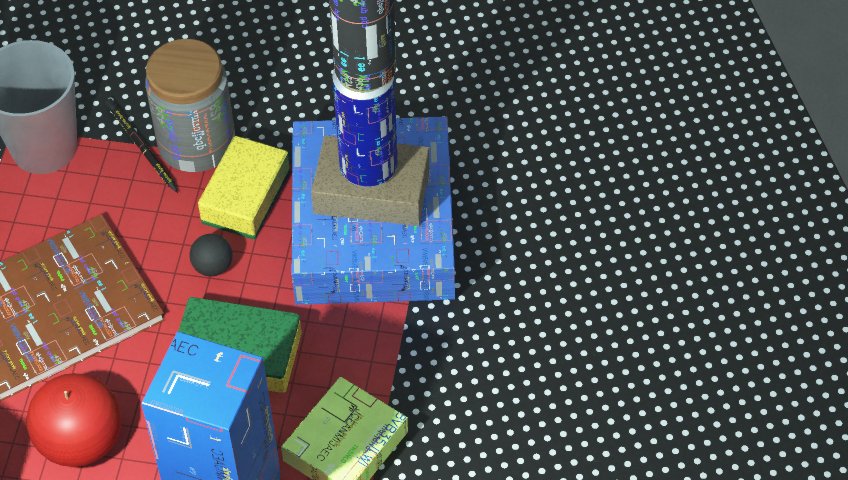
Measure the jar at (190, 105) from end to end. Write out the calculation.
True size ≈ 13.0 cm
Opposite edges: (178, 40), (203, 170)
Size in the image = sqrt((203 - 178)^2 + (170 - 40)^2) = 132 px
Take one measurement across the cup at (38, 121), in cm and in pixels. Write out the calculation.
True size ≈ 12.8 cm
Opposite edges: (38, 41), (38, 173)
Size in the image = 173 - 41 = 132 px
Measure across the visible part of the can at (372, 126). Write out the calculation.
True size ≈ 5.1 cm
Opposite edges: (337, 128), (395, 126)
Size in the image = sqrt((395 - 337)^2 + (128 - 126)^2) = 58 px
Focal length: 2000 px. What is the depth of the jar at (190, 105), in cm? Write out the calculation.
Depth = focal length * true size / size in the image = 2000 * 13.0 / 132 = 197.0 cm
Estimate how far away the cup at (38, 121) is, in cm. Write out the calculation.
Depth = focal length * true size / size in the image = 2000 * 12.8 / 132 = 193.9 cm
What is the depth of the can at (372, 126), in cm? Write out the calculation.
Depth = focal length * true size / size in the image = 2000 * 5.1 / 58 = 175.9 cm
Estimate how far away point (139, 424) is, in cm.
177.7
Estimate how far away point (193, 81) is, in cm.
184.6
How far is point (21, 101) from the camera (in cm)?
194.0
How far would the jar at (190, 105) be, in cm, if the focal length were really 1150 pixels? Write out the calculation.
Depth = focal length * true size / size in the image = 1150 * 13.0 / 132 = 113.3 cm
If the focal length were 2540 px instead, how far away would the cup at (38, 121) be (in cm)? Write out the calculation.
Depth = focal length * true size / size in the image = 2540 * 12.8 / 132 = 246.3 cm
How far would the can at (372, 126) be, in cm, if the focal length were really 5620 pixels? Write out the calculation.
Depth = focal length * true size / size in the image = 5620 * 5.1 / 58 = 494.2 cm
